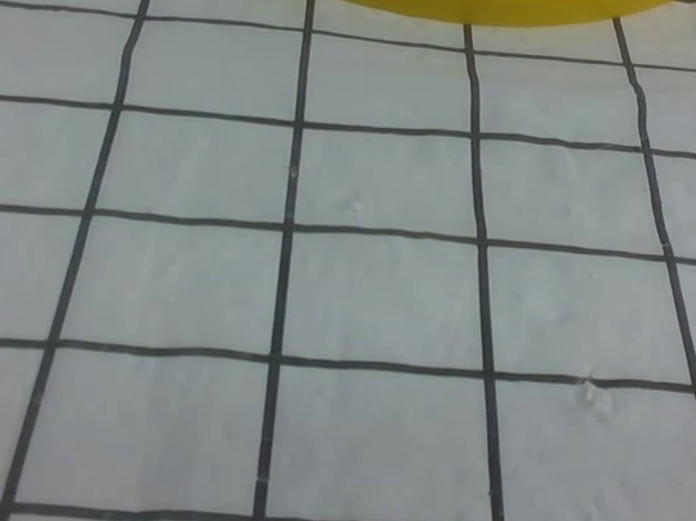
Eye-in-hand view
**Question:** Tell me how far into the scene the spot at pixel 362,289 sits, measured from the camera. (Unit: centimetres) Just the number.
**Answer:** 27

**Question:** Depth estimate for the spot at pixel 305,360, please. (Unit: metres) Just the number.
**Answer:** 0.26

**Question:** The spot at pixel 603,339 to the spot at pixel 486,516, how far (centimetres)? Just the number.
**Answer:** 6

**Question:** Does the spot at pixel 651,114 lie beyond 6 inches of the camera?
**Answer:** Yep

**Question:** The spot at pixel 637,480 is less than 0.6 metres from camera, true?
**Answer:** Yep

